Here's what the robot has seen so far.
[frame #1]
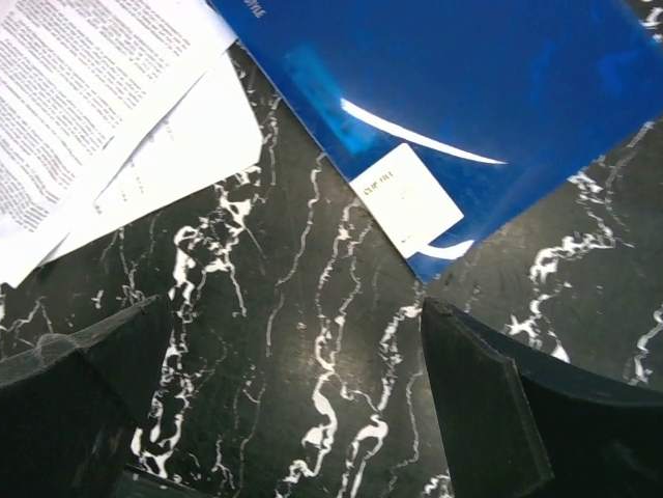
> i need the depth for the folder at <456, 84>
13.9 in
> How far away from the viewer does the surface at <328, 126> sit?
13.9 in
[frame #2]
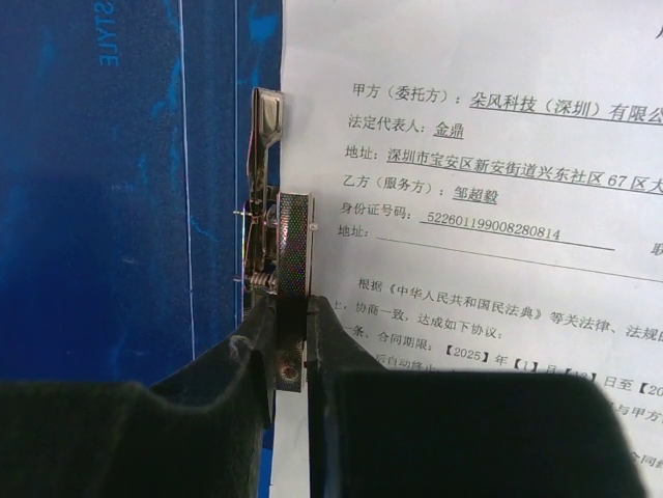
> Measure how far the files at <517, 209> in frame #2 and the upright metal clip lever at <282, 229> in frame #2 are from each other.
2.8 in
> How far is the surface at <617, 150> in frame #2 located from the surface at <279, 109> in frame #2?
3.8 in
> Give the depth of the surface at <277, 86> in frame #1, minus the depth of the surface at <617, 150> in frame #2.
9.3 in
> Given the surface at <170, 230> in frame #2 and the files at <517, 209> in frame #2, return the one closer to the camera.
the files at <517, 209> in frame #2
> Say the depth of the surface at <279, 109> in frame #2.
5.5 in
